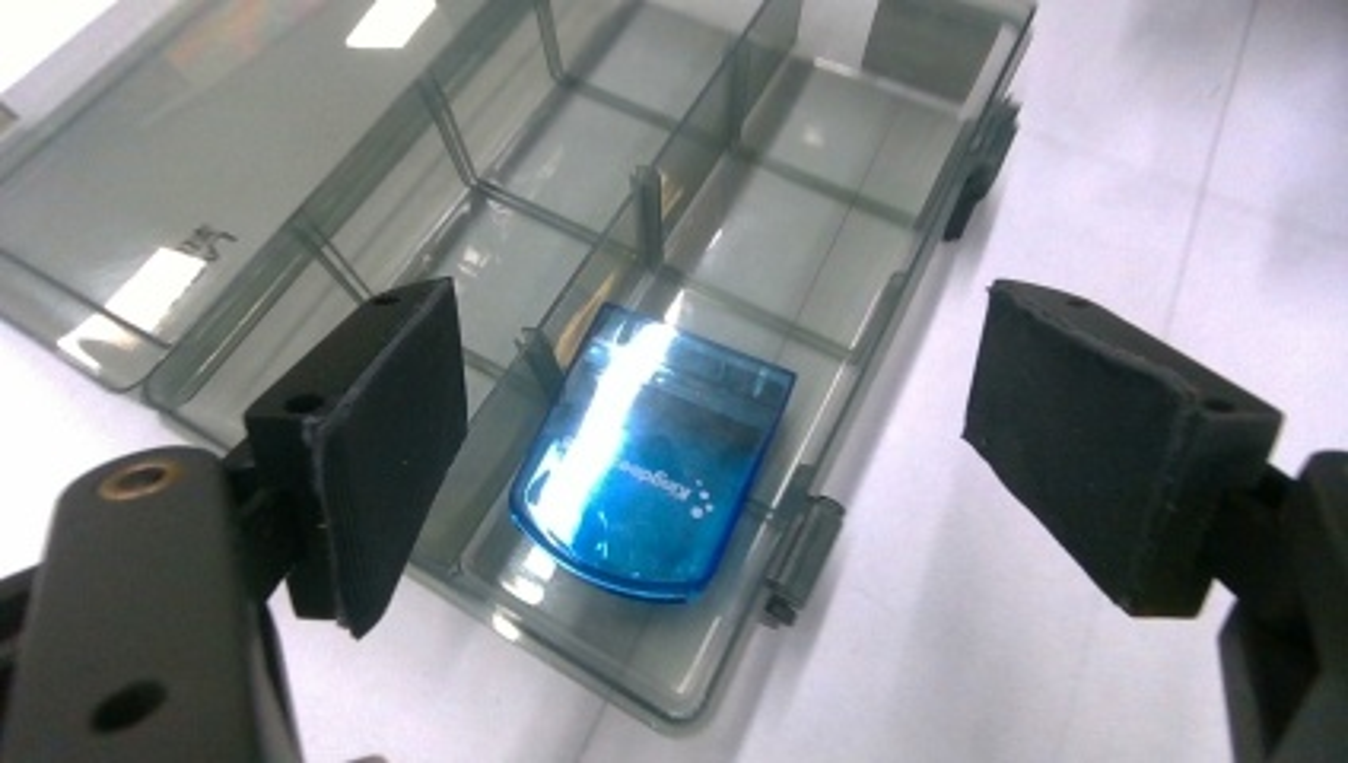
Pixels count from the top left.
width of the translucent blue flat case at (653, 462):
5 centimeters
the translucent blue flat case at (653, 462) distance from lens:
16 centimeters
